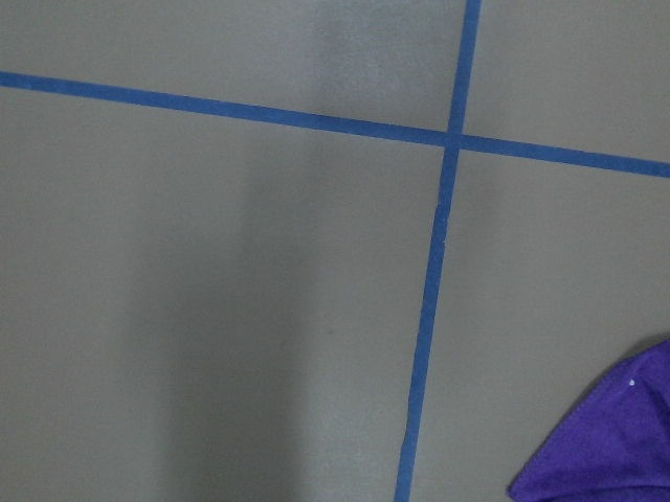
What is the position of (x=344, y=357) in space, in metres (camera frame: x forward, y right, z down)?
(0.325, 0.006, 0.072)

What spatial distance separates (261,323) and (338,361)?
5.8 cm

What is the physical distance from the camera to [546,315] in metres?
0.326

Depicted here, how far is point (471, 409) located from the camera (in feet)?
1.065

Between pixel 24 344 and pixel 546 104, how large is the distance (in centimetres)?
38.7

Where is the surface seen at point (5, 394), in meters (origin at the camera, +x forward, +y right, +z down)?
(0.323, -0.222, 0.098)

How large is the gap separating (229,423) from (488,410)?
6.83 inches

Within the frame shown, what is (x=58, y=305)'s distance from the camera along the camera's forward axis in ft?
1.065

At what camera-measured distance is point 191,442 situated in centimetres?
32.4

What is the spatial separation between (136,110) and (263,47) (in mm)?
95

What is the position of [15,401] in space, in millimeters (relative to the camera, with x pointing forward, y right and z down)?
(323, -215, 102)

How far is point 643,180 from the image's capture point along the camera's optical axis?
32.7 centimetres

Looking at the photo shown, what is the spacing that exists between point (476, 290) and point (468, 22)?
0.595 ft

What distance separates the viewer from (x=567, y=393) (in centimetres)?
32.5

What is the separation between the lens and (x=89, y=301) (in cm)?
32.5

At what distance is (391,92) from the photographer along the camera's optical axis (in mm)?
327

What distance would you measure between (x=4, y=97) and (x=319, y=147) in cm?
21.7

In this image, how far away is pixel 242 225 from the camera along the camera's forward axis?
1.070ft
